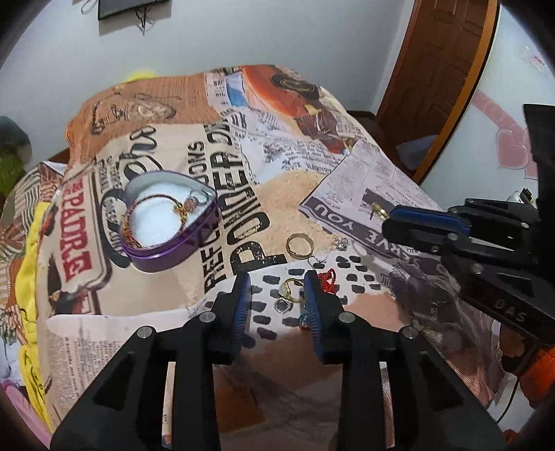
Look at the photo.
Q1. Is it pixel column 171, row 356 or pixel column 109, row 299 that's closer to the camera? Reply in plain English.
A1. Of pixel column 171, row 356 and pixel column 109, row 299, the lower depth value goes to pixel column 171, row 356.

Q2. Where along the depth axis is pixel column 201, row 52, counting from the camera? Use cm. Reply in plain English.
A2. From where the picture was taken, pixel column 201, row 52 is about 89.0 cm away.

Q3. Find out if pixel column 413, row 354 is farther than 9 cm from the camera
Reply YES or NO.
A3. NO

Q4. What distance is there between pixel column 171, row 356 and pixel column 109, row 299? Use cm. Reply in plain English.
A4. The direct distance between pixel column 171, row 356 and pixel column 109, row 299 works out to 12.1 cm.

